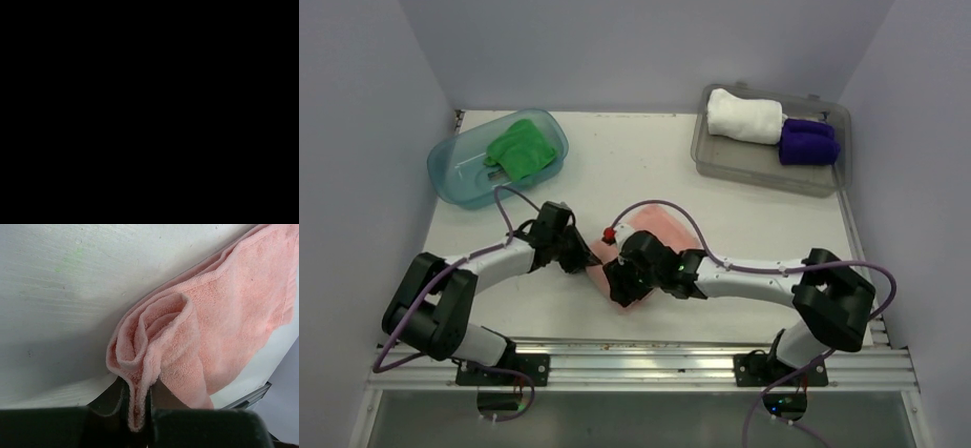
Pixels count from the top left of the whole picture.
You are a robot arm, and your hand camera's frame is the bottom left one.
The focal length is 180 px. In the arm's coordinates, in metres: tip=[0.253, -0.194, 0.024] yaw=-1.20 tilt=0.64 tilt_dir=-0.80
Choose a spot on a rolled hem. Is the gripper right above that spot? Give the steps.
Rolled hem: pixel (140, 378)
Spot straight below the gripper: (132, 356)
Offset right in the image ≈ -0.019 m (measured in the arm's xy plane; from this camera angle, the point appears right of the landing spot)
Offset up in the image ≈ 0.025 m (measured in the arm's xy plane; from this camera angle, the point appears below the landing spot)
Image right, in the arm's axes = (cos(yaw), sin(yaw)) = (cos(-1.20), sin(-1.20)) = (0.362, -0.932)
Image up, in the arm's axes = (-sin(yaw), cos(yaw)) = (0.932, 0.362)
Move = offset right · image right + offset up · image up = -0.019 · (0.362, -0.932) + 0.025 · (0.932, 0.362) = (0.016, 0.027) m
Goal = tip + move = (0.253, -0.194) + (0.016, 0.027) = (0.269, -0.167) m
Length of the move = √(0.016² + 0.027²) = 0.031 m
Lined up (within 0.02 m)? 0.031 ≥ 0.02, so no
